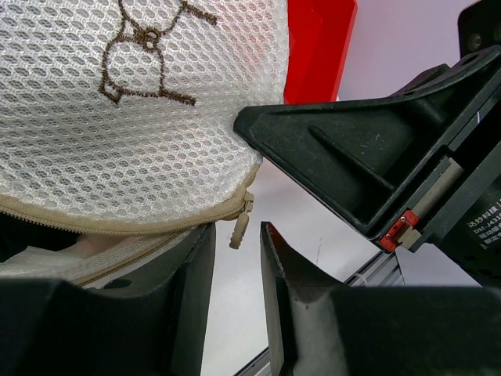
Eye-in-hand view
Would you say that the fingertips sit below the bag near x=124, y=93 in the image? Yes.
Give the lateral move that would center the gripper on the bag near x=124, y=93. Left: 41 mm.
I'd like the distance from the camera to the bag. 113 mm.
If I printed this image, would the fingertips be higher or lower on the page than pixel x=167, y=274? Higher.
